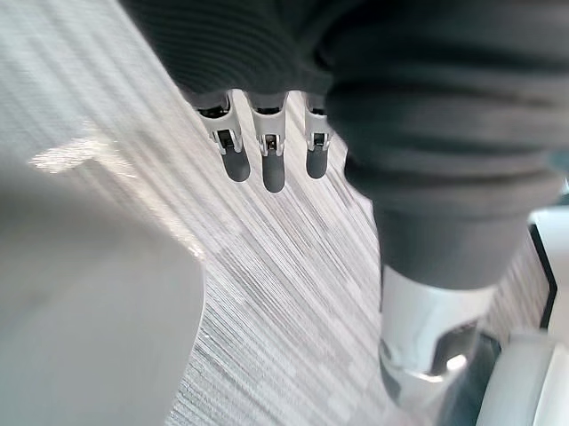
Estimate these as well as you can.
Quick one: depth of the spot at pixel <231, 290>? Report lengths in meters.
about 0.579 m
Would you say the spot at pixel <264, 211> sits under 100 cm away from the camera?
yep
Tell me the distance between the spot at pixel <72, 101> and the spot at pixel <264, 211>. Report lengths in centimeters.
about 38.6 cm
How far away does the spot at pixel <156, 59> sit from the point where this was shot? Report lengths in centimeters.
about 49.6 cm
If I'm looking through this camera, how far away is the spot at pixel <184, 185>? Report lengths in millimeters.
about 523 mm
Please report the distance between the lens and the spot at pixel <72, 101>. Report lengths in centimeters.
about 43.0 cm
